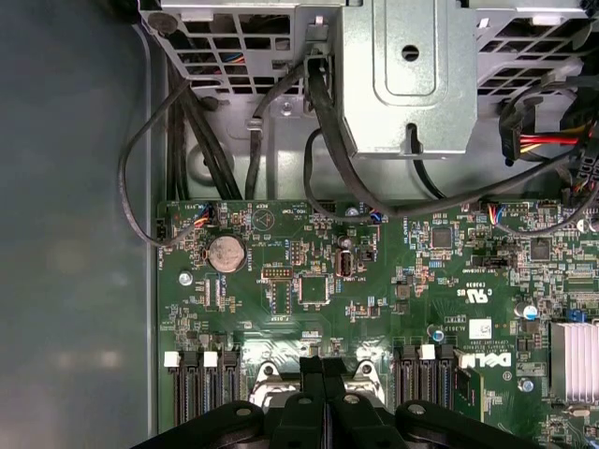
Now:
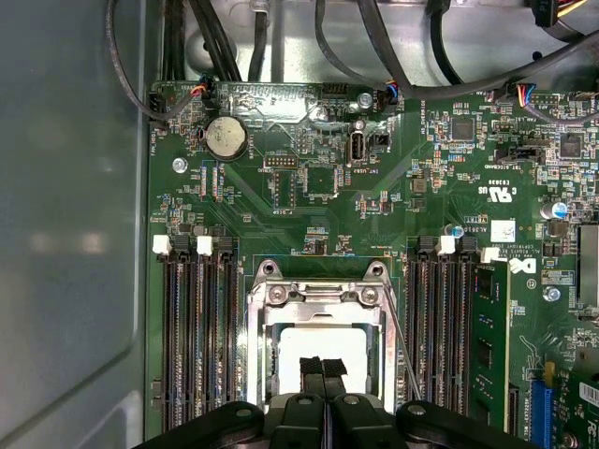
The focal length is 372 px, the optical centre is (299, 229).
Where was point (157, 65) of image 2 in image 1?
[161, 178]
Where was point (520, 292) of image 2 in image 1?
[497, 383]
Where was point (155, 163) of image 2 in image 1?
[163, 276]
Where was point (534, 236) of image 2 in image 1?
[509, 332]
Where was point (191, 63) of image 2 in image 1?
[192, 174]
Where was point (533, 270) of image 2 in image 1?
[509, 363]
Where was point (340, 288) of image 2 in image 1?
hidden
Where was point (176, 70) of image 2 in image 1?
[179, 185]
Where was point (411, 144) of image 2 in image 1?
[395, 253]
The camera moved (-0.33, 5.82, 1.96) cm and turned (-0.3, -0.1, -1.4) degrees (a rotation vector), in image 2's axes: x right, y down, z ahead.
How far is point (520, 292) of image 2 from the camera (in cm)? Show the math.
In image 1: (497, 383)
Lens distortion: small
With the camera's turn undone = (497, 383) rotated by (0.3, 0.1, 1.4) degrees = (494, 386)
Disparity in y = 386 − 292 = 94 px
Pixels from centre = 386 − 229 = 157 px
Depth = (focal length × move down − pixels from centre × move ahead) / disparity = (372 × 5.82 − 157 × 1.96) / 94 = (2165.04 − 307.72) / 94 = 1857.32 / 94 = 19.8 cm
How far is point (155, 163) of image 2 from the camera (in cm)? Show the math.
In image 1: (163, 276)
Lens distortion: small
With the camera's turn undone = (163, 276) rotated by (0.3, 0.1, 1.4) degrees = (163, 271)
Disparity in y = 271 − 163 = 108 px
Pixels from centre = 271 − 229 = 42 px
Depth = (focal length × move down − pixels from centre × move ahead) / disparity = (372 × 5.82 − 42 × 1.96) / 108 = (2165.04 − 82.32) / 108 = 2082.72 / 108 = 19.3 cm
